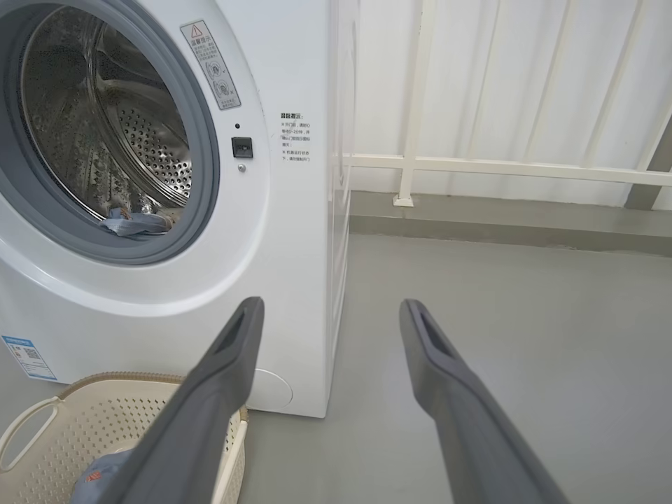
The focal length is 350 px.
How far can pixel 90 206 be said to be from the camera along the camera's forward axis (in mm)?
497

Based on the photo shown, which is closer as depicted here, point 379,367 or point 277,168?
point 277,168

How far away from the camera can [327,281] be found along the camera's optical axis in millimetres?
421

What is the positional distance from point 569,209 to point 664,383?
70.6 cm

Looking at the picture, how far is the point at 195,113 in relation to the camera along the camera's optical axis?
13.54 inches

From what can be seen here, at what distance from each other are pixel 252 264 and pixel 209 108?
17.6 cm

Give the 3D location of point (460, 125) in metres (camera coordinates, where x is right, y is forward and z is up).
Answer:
(0.388, 1.101, 0.397)

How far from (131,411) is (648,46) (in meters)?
1.51

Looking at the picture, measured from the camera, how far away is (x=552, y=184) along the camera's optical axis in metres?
1.23

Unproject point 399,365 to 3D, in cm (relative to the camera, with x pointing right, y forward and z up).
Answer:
(12.2, 68.1, -22.1)

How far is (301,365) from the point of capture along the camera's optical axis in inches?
19.35

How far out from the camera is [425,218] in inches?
44.04

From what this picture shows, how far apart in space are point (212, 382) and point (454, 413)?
0.160ft

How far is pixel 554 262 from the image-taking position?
1.02m

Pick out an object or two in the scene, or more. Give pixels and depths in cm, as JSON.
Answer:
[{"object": "white railing", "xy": [538, 168], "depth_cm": 107.3}]

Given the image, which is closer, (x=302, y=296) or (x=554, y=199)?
(x=302, y=296)

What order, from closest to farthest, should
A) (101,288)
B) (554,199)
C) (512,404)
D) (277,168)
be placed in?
(277,168)
(101,288)
(512,404)
(554,199)

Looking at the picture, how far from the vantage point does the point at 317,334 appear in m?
0.46
